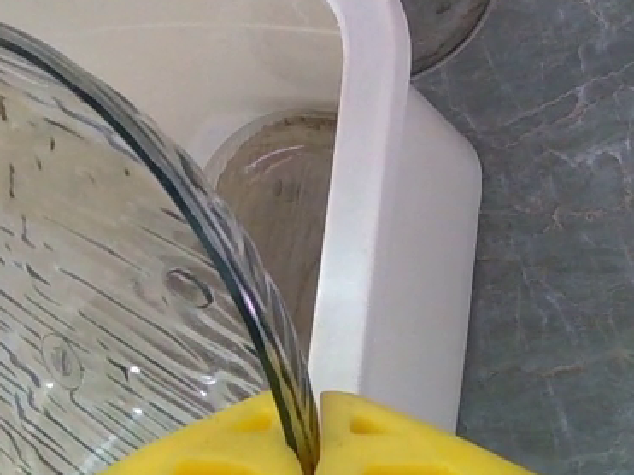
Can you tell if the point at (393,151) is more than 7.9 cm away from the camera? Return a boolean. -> true
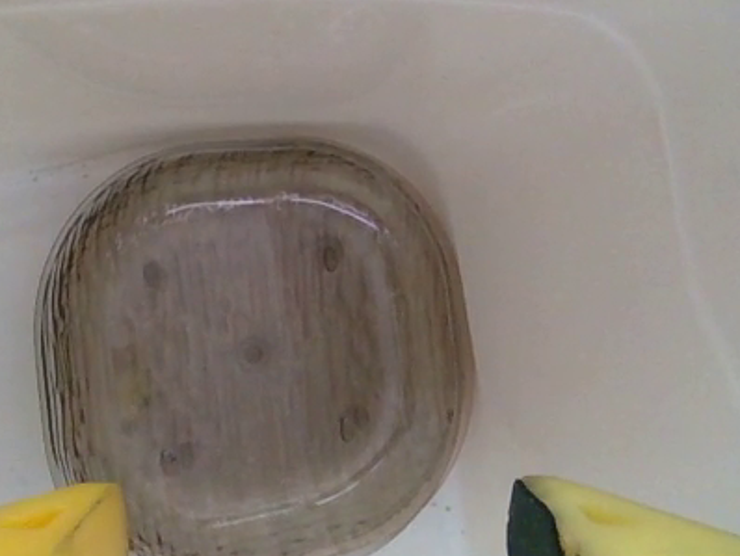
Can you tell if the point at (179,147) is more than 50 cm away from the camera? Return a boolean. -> false
